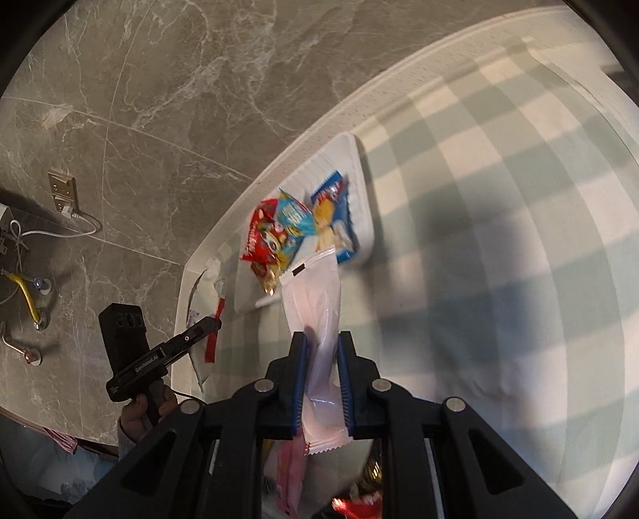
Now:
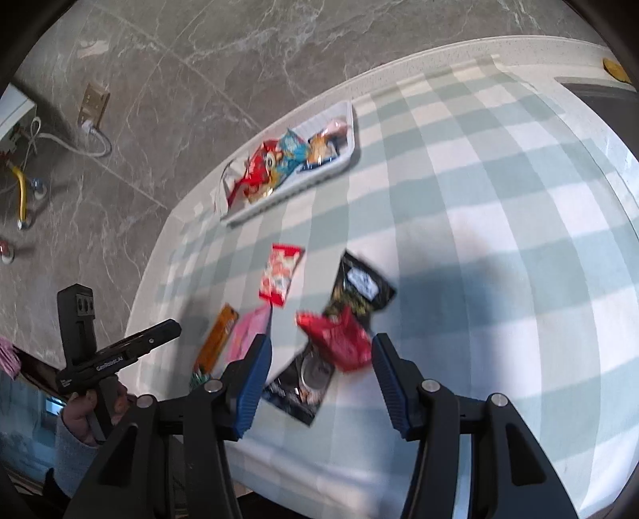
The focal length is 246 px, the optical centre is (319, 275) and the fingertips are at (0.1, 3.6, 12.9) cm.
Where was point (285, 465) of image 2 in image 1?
out of view
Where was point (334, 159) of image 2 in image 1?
[353, 256]
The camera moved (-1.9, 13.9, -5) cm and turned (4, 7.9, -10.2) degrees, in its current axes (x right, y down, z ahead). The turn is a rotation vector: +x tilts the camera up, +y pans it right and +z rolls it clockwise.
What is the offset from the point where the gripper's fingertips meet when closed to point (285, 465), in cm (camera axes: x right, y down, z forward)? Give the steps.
Same point in image 1: out of view, so can't triangulate
Depth: about 15.6 cm
Right of the camera: about -2.8 cm
Down from the camera: about 15.6 cm
From the fingertips = (right, down, depth) - fingertips = (-2.8, 15.6, 15.6) - (0.1, 3.6, 12.9) = (-2.9, 12.0, 2.7) cm
Would closing now pinch that exact spot? no
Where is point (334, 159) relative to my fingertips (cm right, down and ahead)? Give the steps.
Same point in image 1: (353, 256)
Lens distortion: too large to triangulate
Depth: about 26.4 cm
Right of the camera: about 1.8 cm
Down from the camera: about -13.6 cm
From the fingertips = (right, down, depth) - fingertips = (1.8, -13.6, 26.4) - (0.1, 3.6, 12.9) = (1.7, -17.2, 13.5) cm
Would closing now pinch that exact spot? no
